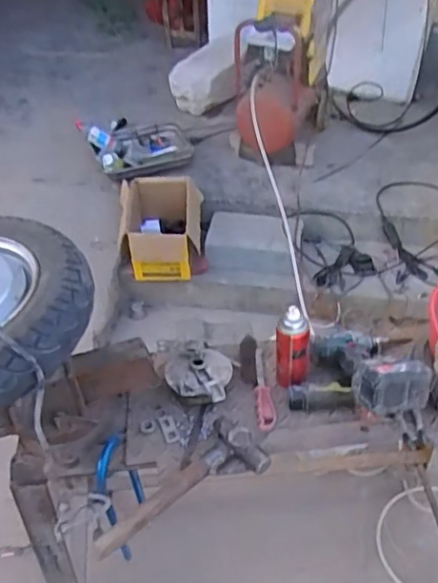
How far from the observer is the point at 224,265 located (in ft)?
7.020

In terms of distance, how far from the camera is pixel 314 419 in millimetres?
1034

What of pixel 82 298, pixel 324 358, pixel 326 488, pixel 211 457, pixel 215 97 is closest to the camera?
pixel 82 298

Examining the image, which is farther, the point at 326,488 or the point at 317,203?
the point at 317,203

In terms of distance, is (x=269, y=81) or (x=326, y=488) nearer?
(x=326, y=488)

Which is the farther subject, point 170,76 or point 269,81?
point 170,76

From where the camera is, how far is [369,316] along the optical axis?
210.6 cm

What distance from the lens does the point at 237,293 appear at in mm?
2170

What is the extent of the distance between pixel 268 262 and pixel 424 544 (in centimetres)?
110.7

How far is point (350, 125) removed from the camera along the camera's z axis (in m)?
2.746

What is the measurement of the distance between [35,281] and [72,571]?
695 millimetres

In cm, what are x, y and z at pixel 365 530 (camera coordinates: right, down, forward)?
(45.4, 73.9, 163.3)

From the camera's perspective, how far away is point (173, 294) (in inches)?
87.75

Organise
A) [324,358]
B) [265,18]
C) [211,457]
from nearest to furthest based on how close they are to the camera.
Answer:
[211,457] < [324,358] < [265,18]

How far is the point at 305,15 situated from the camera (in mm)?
2208

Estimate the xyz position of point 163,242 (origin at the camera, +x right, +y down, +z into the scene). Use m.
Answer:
(-0.187, -0.158, 1.998)

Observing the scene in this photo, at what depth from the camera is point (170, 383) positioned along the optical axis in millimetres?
1062

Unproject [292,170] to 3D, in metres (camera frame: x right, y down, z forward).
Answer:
(0.318, -0.501, 2.486)

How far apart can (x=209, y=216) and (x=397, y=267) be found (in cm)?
74.7

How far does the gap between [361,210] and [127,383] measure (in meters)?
1.489

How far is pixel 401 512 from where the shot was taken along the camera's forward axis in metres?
1.669

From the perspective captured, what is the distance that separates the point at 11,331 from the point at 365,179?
6.484 ft

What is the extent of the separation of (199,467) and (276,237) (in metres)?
1.283
